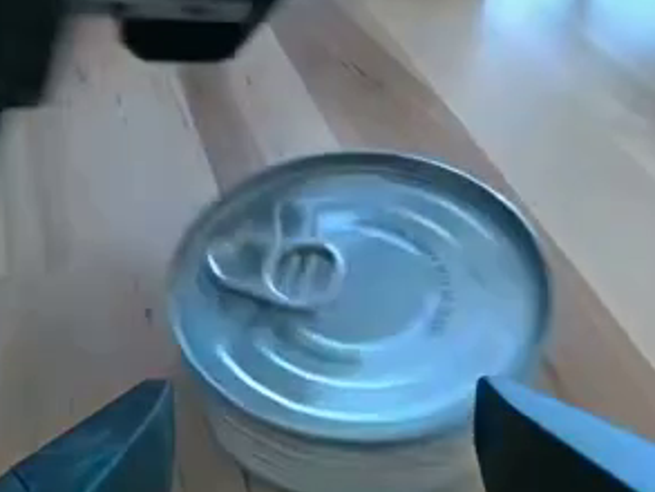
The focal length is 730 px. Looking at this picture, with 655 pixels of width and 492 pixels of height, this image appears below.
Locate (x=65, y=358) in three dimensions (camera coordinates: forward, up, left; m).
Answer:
(0.188, -0.030, 0.070)

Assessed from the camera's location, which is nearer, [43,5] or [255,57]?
[43,5]

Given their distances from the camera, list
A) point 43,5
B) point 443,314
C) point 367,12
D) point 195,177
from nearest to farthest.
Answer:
point 43,5, point 443,314, point 195,177, point 367,12

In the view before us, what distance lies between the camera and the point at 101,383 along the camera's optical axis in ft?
0.600

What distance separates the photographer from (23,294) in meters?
0.204

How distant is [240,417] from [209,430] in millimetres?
32

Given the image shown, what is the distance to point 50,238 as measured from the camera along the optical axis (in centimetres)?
22.0

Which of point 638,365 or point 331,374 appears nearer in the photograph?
point 331,374

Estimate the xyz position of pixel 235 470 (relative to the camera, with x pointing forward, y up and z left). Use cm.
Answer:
(16.6, -5.2, 2.1)

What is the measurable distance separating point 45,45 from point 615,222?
6.58 inches

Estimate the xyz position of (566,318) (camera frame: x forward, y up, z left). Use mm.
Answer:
(200, -20, -63)

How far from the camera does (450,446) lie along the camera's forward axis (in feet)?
0.486

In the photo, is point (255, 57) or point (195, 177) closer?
point (195, 177)

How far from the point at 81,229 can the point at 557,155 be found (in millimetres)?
156

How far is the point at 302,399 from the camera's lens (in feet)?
0.475

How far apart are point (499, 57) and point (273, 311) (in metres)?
0.176

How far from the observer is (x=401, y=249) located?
0.170 m

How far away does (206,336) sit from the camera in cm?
15.4

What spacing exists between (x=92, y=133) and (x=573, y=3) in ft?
0.676

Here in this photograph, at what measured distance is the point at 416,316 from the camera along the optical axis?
159 mm

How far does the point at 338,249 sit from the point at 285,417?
44mm

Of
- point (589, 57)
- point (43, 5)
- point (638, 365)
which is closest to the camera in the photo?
point (43, 5)

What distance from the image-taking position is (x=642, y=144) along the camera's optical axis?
0.827ft
